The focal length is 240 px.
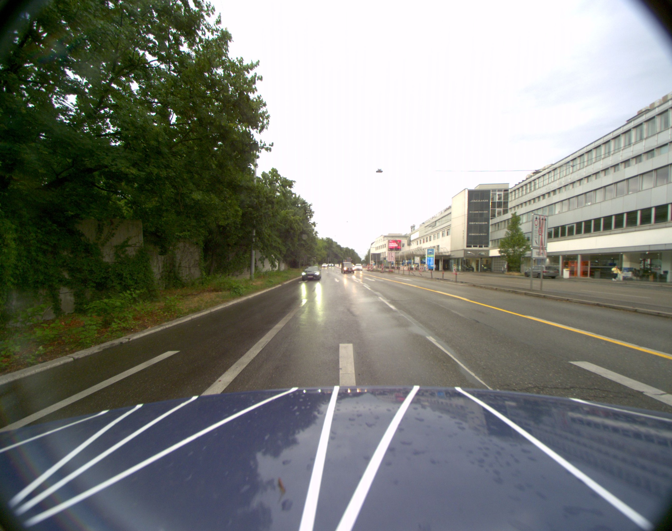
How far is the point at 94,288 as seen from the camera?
781 centimetres

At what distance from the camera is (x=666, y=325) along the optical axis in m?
5.80

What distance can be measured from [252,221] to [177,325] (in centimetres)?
1090

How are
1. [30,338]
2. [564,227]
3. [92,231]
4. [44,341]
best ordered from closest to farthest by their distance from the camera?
[44,341], [30,338], [92,231], [564,227]

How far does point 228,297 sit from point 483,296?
12.2 meters

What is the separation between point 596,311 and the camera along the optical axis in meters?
7.69

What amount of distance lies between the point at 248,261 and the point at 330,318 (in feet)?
48.2

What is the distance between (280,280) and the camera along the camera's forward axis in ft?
70.9

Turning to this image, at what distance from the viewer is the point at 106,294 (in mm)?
7912

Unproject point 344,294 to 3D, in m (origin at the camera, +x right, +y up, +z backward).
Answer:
(0.41, -1.43, -12.58)

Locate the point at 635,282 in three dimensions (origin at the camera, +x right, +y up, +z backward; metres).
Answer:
(29.52, -1.39, -23.34)

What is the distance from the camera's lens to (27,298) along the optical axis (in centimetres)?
628

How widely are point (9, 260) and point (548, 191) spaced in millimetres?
57610

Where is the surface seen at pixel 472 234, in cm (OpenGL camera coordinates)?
(3073, 768, -5372)

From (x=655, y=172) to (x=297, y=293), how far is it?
34.9 metres

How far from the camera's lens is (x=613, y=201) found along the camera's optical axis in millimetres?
25751

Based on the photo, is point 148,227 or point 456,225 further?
point 456,225

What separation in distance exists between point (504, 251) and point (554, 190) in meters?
13.3

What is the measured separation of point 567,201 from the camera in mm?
33921

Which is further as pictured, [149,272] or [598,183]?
[598,183]

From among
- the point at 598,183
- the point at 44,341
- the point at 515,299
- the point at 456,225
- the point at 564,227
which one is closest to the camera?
the point at 44,341

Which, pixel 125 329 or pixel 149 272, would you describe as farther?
pixel 149 272

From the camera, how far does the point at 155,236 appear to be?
11.7m
